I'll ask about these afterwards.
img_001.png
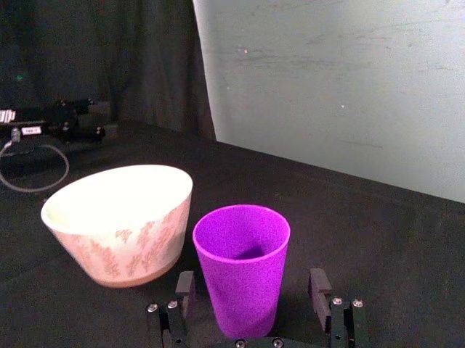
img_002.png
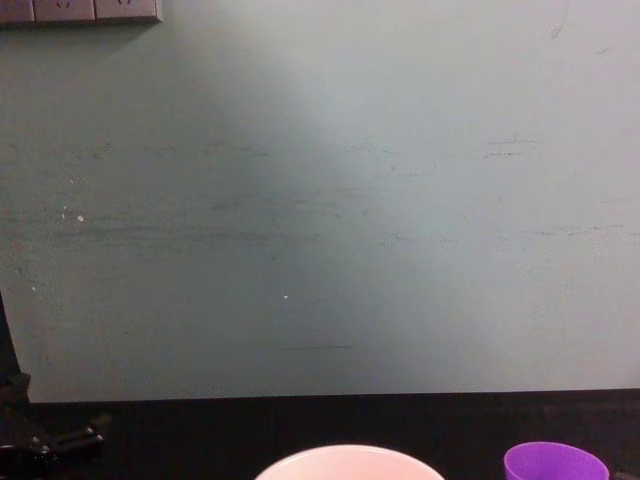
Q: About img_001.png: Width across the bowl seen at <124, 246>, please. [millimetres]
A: 106
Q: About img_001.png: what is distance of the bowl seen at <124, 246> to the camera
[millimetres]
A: 218
